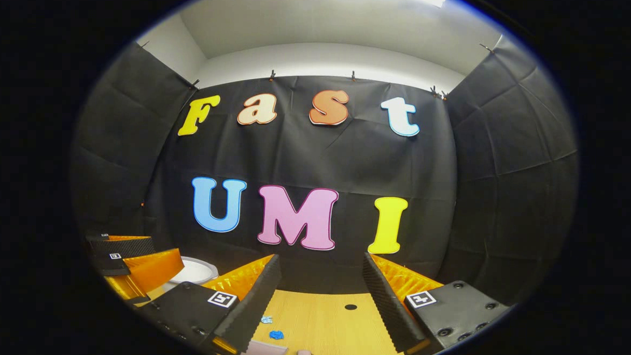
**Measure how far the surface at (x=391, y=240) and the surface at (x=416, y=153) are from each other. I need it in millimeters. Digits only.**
500

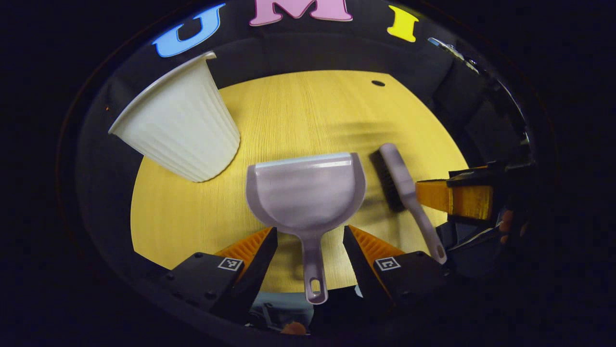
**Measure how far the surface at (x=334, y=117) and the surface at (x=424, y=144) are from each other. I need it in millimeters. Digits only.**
245

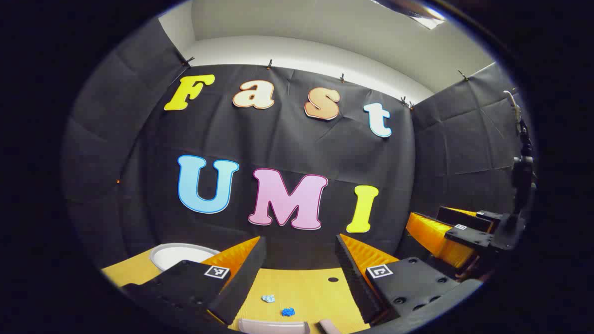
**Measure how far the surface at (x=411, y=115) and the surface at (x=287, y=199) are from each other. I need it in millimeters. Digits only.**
1129

